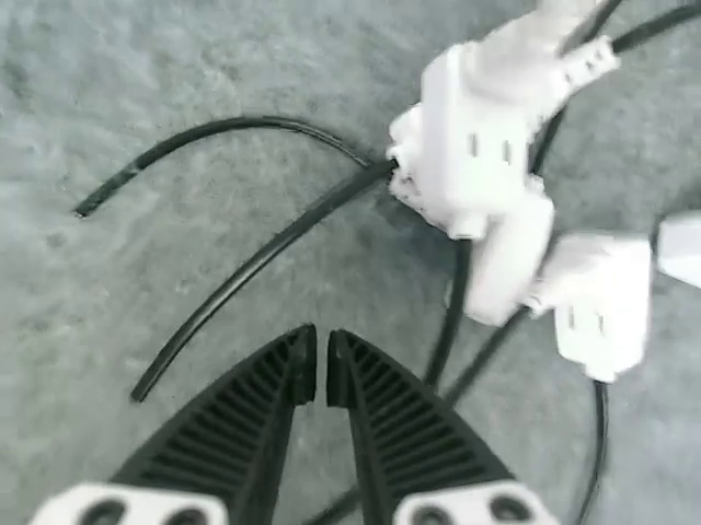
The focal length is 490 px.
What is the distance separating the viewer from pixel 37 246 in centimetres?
17.5

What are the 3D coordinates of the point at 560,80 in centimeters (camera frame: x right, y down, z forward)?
(5.4, -5.0, 13.5)

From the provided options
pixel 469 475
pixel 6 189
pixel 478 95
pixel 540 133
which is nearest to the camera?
pixel 469 475

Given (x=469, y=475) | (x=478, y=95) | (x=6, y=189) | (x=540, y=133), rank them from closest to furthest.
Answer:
(x=469, y=475)
(x=478, y=95)
(x=6, y=189)
(x=540, y=133)

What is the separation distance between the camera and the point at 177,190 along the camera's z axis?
0.183m

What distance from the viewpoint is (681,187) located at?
22.2cm

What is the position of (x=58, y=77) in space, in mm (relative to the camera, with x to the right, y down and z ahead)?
(-107, -66, 174)

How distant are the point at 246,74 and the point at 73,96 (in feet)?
0.200

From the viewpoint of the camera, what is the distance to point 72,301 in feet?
0.586

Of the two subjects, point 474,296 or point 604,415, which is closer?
point 474,296

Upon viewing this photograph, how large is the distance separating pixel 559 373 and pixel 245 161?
159mm

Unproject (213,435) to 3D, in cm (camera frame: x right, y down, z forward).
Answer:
(-2.7, 3.1, 8.9)

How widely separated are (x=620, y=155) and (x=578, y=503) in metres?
0.155

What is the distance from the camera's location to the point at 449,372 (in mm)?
207

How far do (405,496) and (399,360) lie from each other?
123 mm

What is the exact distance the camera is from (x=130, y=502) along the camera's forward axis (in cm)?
7.1

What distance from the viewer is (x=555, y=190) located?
21.0 centimetres

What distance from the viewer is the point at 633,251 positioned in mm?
174

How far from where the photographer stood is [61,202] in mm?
176

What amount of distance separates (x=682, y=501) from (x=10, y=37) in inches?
13.37

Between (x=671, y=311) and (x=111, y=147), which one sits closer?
(x=111, y=147)

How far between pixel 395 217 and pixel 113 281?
0.109 m

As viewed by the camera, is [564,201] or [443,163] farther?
[564,201]
